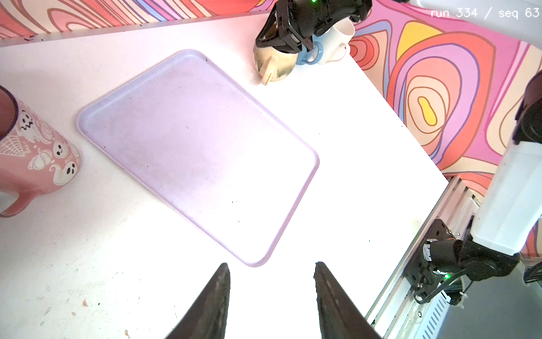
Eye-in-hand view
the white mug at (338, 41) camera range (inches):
19.2
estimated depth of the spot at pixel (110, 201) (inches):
11.2
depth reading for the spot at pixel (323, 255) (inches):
14.4
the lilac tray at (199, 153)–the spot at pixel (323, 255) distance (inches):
11.7
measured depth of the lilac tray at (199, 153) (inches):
13.8
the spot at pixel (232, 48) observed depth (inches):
18.7
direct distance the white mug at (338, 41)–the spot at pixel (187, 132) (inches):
16.8
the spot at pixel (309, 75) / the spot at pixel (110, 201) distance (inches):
20.3
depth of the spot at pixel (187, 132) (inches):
14.1
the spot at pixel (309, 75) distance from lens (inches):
21.0
